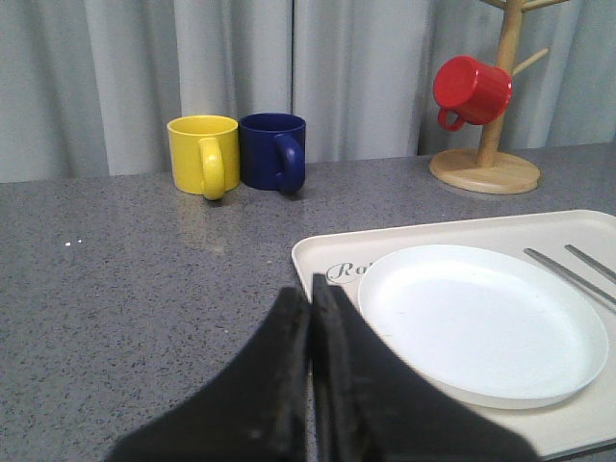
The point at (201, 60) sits 62 cm from the camera.
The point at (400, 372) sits 8 cm from the camera.
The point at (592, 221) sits 54 cm from the camera.
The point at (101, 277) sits 44 cm from the camera.
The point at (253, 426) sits 6 cm from the camera.
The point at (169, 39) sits 63 cm from the camera.
